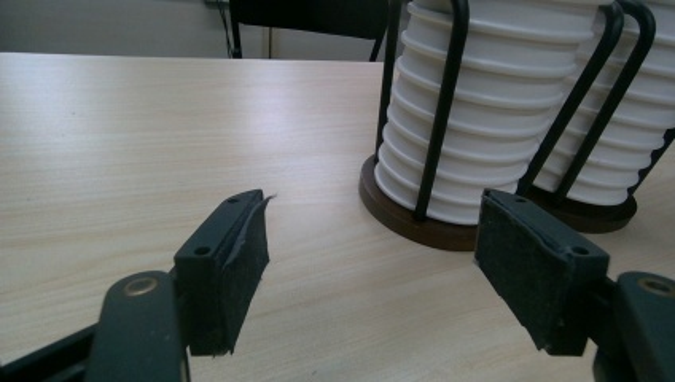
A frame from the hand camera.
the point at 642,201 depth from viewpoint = 0.274 m
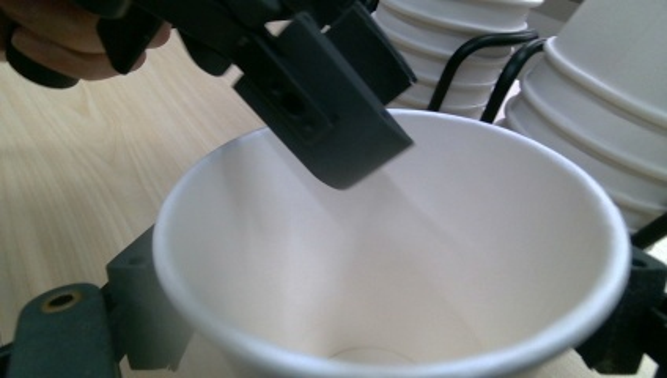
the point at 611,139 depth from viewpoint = 0.122 m
